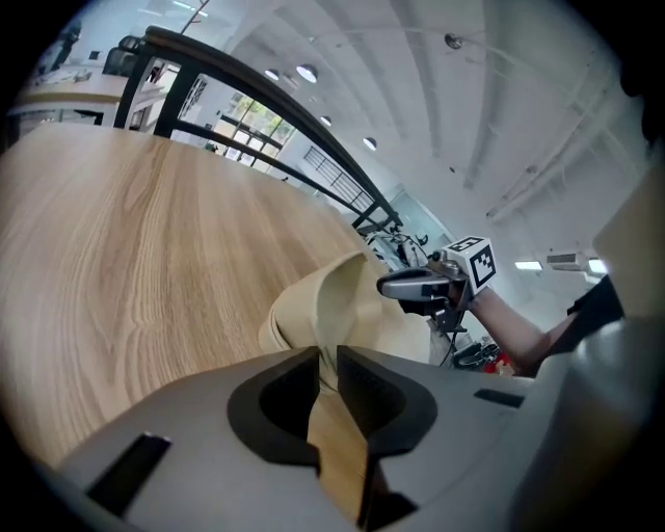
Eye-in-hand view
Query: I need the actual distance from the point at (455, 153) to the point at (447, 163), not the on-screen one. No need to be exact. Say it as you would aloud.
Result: two feet
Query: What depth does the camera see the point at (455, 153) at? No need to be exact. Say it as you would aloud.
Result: ten feet
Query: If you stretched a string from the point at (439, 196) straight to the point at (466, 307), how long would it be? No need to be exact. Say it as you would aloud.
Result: twenty feet
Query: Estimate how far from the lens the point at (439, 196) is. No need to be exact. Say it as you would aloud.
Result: fourteen feet
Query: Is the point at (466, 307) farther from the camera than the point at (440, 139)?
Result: nope
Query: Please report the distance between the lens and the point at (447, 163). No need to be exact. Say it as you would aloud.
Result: twelve feet
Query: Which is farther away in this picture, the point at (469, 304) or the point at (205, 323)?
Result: the point at (469, 304)
